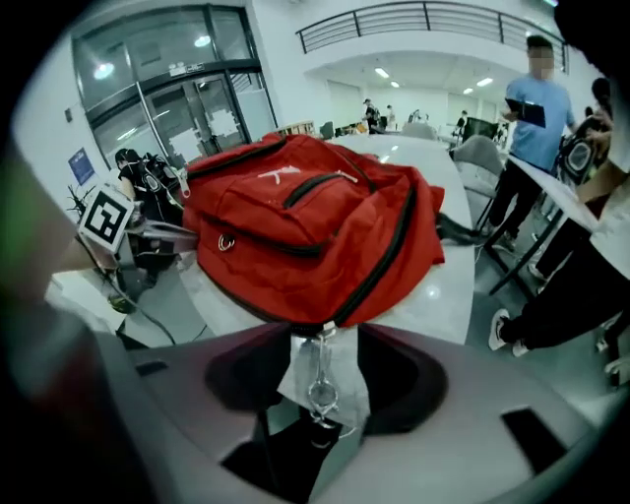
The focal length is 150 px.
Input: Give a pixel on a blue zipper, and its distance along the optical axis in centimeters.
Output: No blue zipper visible
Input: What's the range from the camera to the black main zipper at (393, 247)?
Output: ~14.6 cm
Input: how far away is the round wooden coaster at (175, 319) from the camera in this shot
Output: Round wooden coaster not visible
